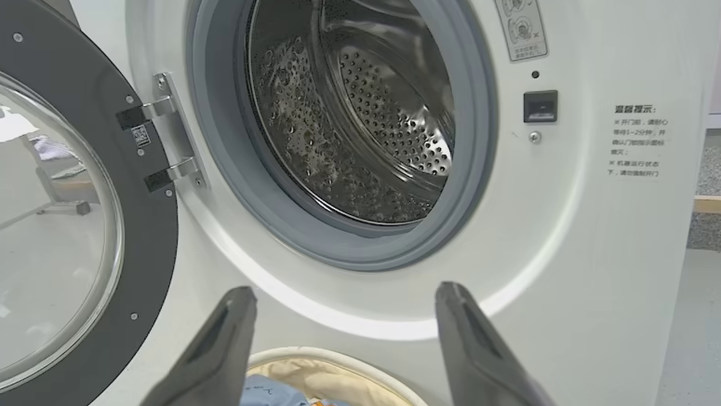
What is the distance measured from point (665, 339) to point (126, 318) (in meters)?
0.54

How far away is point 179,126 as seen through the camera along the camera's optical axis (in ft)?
1.77

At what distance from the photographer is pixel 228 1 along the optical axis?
1.466ft

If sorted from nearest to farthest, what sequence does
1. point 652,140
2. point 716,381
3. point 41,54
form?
point 652,140 < point 41,54 < point 716,381

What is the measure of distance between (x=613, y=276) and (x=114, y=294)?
0.50 meters

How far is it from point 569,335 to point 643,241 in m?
0.11

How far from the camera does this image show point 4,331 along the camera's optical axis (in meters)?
0.45

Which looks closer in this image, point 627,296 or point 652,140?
point 652,140

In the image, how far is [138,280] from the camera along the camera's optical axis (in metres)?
0.52

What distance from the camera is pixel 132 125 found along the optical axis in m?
0.50

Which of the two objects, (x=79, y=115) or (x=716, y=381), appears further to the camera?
(x=716, y=381)

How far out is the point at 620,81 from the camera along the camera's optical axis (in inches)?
11.26

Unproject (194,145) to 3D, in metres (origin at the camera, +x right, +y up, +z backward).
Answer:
(-0.201, 0.069, -0.554)

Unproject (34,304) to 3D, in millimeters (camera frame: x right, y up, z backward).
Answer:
(-345, -106, -461)

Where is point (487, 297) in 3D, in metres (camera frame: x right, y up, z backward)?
(0.118, -0.088, -0.426)

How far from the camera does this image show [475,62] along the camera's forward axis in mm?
338

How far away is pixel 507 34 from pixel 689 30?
106mm

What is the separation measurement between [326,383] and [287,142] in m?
0.31

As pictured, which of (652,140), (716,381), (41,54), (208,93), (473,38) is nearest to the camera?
(652,140)

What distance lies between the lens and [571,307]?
369 millimetres

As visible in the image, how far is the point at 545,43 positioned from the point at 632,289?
7.39 inches

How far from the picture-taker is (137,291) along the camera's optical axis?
0.52 m

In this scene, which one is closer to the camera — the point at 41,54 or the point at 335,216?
the point at 41,54
